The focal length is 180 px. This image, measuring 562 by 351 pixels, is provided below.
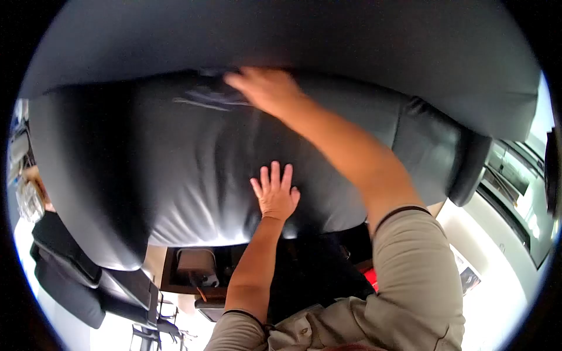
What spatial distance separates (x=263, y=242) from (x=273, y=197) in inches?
4.59

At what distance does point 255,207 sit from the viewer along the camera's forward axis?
47.7 centimetres

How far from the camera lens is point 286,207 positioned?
1.479 feet

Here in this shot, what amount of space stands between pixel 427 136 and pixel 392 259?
624 millimetres

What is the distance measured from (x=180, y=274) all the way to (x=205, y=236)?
50.1cm

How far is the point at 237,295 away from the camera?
0.288 metres

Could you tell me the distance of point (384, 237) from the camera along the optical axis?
18.1 centimetres

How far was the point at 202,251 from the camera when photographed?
3.083 feet

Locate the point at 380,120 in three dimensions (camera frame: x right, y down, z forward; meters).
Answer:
(0.279, -0.156, 0.457)

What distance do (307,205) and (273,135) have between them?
27.2cm

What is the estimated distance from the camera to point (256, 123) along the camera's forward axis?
0.377 meters

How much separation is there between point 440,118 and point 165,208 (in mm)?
1044

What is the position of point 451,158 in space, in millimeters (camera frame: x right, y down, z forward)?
(900, -81, 654)

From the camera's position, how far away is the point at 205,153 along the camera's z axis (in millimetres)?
359

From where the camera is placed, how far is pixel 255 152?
1.323 feet

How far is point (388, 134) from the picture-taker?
0.488 metres

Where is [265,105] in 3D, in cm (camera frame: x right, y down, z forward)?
(-3.2, -11.9, 29.6)
